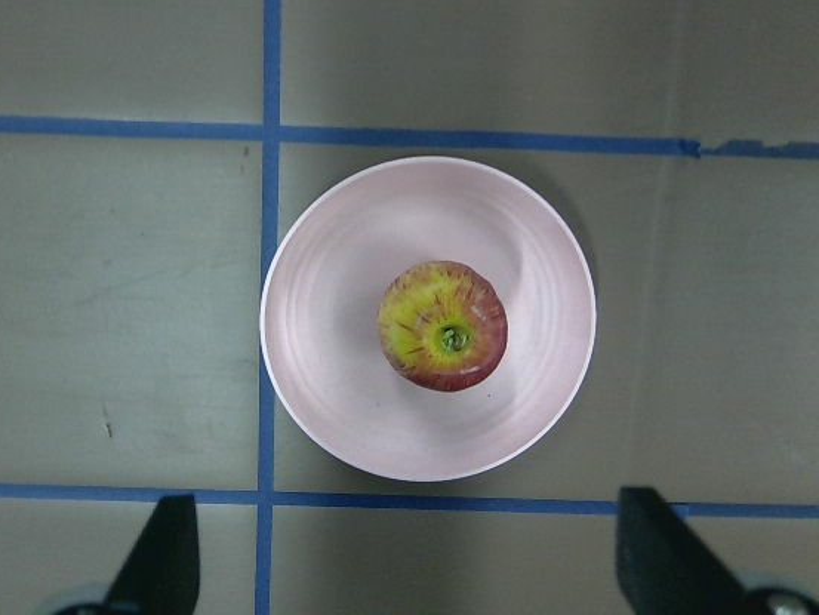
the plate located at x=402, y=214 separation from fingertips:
270 mm
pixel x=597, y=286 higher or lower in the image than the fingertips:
higher
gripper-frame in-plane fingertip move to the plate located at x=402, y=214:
right: 20 mm; up: 59 mm
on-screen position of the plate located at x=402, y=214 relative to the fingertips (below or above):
above
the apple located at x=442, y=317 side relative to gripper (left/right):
right
